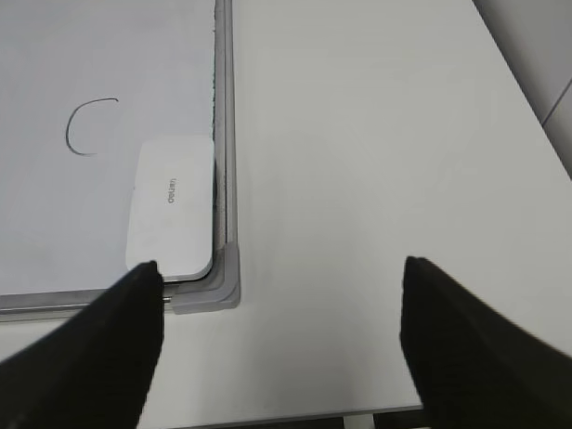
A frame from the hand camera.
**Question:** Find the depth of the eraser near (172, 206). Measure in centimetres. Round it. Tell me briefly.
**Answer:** The depth of the eraser near (172, 206) is 34 cm.

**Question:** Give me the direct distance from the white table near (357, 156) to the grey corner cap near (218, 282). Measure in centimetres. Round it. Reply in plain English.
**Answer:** Straight-line distance, the white table near (357, 156) to the grey corner cap near (218, 282): 17 cm.

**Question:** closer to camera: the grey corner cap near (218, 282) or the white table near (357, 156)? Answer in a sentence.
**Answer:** Of the two, the grey corner cap near (218, 282) and the white table near (357, 156), the one nearest the camera is the grey corner cap.

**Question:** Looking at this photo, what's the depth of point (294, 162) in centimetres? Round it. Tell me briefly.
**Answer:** In camera coordinates, point (294, 162) has a depth of 41 cm.

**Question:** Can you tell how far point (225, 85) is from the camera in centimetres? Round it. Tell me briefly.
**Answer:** Along the camera's viewing axis, point (225, 85) is 45 cm out.

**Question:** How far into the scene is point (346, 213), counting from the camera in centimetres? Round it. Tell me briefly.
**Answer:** Along the camera's viewing axis, point (346, 213) is 38 cm out.

